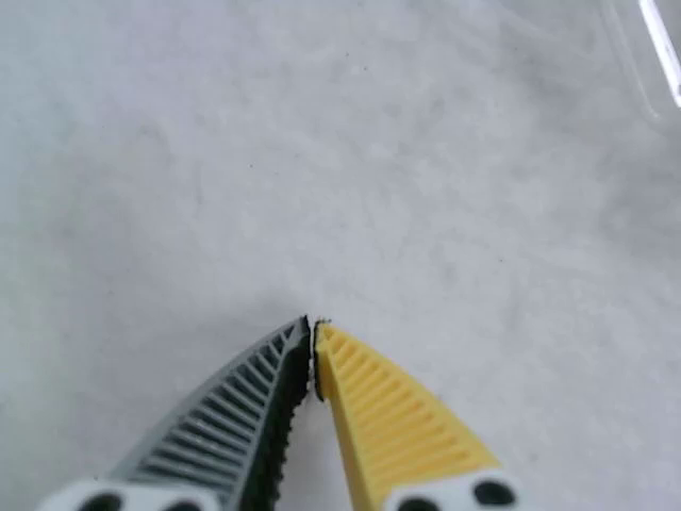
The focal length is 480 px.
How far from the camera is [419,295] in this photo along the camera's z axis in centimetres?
14.3

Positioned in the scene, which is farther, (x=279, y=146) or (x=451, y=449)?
(x=279, y=146)

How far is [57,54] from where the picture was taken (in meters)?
0.183

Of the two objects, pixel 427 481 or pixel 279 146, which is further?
pixel 279 146

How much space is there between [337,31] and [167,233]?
89mm

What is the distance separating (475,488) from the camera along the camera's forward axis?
0.077 meters

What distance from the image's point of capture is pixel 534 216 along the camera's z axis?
139 millimetres

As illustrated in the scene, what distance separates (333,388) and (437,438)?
0.029 m

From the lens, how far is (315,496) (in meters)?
0.141

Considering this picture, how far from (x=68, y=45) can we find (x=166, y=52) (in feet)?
0.139

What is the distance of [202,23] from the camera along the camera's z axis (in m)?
0.172

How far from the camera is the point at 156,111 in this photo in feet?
0.560

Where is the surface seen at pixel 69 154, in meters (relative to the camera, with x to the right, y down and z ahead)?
(-0.099, -0.037, 0.175)

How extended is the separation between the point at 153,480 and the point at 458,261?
0.320ft

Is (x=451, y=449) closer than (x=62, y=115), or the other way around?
(x=451, y=449)

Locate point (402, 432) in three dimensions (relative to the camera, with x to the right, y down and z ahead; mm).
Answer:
(12, 34, 94)

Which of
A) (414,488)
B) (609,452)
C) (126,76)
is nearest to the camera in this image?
(414,488)

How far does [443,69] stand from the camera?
151 millimetres

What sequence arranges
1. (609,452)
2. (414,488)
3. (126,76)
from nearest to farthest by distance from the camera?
(414,488)
(609,452)
(126,76)

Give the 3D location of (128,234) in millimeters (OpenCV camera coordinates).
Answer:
(-74, -8, 166)

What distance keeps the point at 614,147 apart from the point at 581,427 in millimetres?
78

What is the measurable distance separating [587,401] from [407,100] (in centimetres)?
10.2

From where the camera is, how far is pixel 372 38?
15.7 cm
